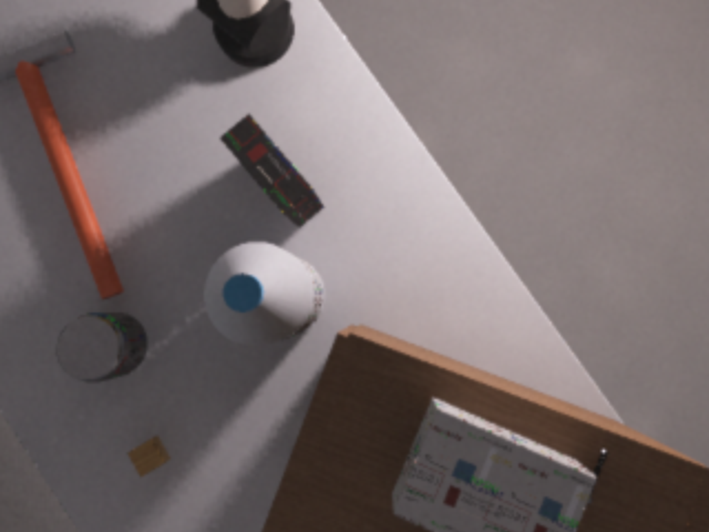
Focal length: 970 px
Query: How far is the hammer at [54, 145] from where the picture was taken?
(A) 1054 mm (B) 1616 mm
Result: A
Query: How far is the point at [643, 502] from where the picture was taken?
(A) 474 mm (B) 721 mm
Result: B
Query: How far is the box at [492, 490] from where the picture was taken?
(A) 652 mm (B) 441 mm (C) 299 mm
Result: A
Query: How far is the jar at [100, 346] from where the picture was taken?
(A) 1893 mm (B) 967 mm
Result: B
